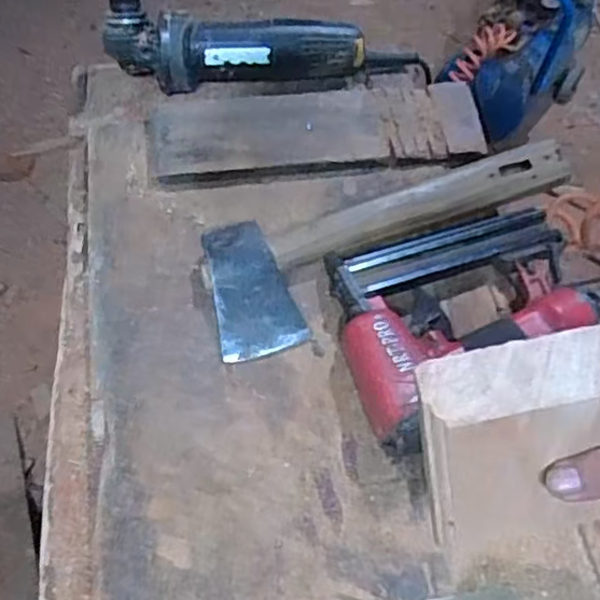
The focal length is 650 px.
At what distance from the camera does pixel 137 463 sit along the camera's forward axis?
48.3cm

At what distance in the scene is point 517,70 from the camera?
1606mm

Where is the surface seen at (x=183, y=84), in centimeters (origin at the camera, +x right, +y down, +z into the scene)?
(-12.2, -22.5, 68.1)

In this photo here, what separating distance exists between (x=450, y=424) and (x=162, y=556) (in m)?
0.239

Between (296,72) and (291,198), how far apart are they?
0.166 m

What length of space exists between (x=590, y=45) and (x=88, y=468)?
82.06 inches

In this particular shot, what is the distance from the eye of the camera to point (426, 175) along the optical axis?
2.058 ft

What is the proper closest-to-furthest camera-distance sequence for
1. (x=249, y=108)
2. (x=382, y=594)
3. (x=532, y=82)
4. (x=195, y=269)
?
(x=382, y=594) → (x=195, y=269) → (x=249, y=108) → (x=532, y=82)

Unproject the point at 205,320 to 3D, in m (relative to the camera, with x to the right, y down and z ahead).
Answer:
(-0.079, 0.017, 0.542)

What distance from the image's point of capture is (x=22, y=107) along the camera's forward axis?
1893mm

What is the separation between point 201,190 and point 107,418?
22.5cm

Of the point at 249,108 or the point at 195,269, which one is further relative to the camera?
the point at 249,108

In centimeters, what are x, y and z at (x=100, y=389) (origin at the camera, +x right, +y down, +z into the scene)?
(-15.7, 7.1, 51.2)

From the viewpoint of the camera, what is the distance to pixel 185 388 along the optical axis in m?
0.514

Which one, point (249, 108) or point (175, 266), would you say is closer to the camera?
point (175, 266)

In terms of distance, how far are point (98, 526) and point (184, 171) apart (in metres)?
0.314

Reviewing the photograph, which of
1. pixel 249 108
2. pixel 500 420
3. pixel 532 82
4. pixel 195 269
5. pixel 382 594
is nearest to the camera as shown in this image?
pixel 500 420

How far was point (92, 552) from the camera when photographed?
45.8cm

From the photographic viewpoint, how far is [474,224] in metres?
0.578

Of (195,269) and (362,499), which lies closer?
(362,499)

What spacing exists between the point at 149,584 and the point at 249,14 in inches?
81.04

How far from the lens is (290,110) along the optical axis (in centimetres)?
63.9

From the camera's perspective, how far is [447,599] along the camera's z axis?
1.468 feet
